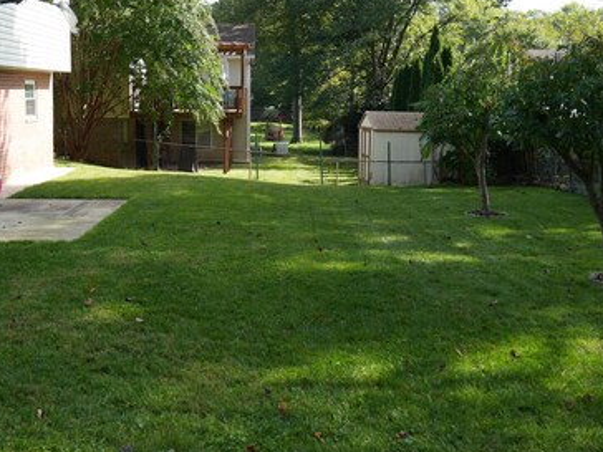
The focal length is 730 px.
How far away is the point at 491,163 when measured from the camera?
21.8 meters

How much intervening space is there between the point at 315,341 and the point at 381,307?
1.31m

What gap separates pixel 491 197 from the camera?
17408 millimetres

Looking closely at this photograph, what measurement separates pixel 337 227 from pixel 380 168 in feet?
40.9

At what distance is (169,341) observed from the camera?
6.10m

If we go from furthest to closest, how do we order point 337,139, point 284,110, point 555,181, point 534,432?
point 284,110
point 337,139
point 555,181
point 534,432

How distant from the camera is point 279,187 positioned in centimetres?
1739

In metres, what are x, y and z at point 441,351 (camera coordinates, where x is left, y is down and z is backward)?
(-1.19, 1.07, -6.27)

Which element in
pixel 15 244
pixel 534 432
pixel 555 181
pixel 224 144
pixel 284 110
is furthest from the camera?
pixel 284 110

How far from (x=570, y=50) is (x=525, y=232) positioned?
166 inches

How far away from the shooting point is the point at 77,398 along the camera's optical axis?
4.93 metres

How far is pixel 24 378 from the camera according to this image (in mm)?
5169

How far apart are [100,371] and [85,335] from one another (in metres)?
0.76

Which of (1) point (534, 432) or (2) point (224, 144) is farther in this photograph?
(2) point (224, 144)

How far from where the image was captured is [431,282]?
8.52 m

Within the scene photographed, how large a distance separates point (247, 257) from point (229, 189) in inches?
264

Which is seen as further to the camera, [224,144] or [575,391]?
[224,144]

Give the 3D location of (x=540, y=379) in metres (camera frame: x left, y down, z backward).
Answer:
(-1.86, 1.20, -5.75)

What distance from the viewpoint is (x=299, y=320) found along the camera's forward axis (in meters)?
6.88

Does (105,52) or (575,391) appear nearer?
(575,391)

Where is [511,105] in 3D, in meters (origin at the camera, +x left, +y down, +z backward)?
(-2.59, -1.50, -9.02)

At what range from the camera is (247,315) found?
692 centimetres

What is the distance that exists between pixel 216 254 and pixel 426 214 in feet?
19.7
